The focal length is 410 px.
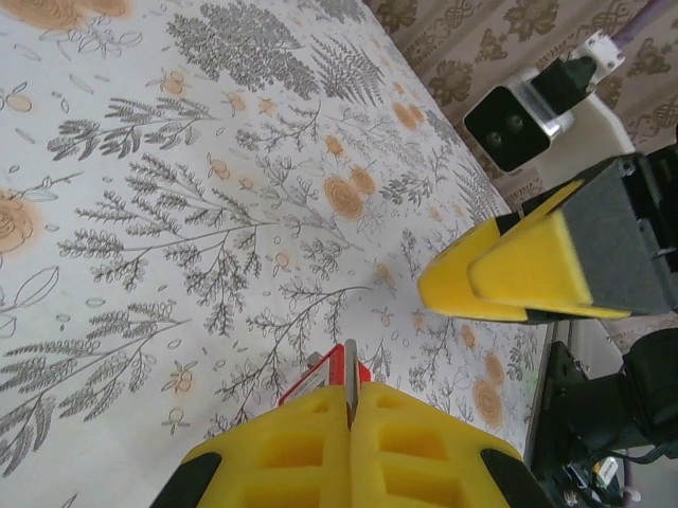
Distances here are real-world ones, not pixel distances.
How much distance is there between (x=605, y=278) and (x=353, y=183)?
0.758 ft

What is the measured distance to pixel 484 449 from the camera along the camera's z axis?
0.063m

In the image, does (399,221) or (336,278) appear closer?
(336,278)

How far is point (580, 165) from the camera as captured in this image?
20.7 centimetres

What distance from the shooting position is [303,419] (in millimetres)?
75

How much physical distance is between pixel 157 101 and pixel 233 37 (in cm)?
12.1

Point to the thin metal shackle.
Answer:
(349, 370)

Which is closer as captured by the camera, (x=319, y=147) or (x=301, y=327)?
(x=301, y=327)

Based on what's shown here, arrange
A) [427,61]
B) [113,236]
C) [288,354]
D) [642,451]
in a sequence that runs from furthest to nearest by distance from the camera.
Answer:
[427,61]
[642,451]
[288,354]
[113,236]

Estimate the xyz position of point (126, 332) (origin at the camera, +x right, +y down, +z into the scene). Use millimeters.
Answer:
(-91, 33, 173)

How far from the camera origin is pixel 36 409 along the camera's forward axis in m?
0.142

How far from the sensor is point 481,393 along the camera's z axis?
1.091 ft

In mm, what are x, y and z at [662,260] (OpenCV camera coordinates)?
(122, 2, 156)

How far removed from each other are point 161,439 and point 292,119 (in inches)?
9.88

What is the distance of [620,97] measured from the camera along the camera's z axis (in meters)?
0.530

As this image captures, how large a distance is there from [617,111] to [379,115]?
13.20 inches

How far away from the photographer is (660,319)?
0.606 metres

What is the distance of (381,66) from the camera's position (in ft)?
1.708
